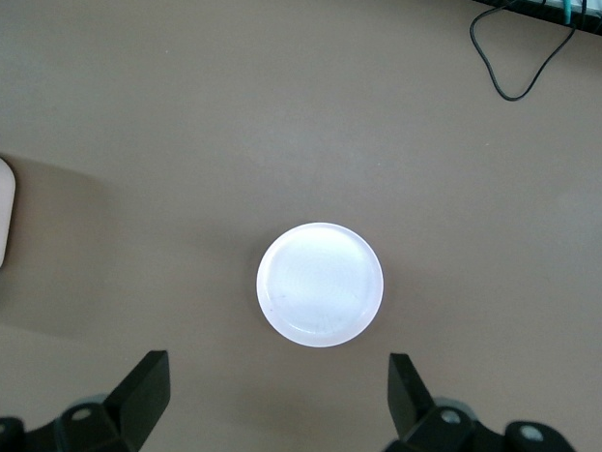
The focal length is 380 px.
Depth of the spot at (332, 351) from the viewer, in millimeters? about 569 mm
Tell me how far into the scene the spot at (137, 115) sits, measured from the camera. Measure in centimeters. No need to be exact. about 55 cm
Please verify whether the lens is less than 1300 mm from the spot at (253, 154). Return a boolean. true
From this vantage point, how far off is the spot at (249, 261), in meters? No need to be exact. about 0.56 m
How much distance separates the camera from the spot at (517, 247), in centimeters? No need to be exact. about 55 cm
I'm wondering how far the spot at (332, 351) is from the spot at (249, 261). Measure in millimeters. about 187 mm
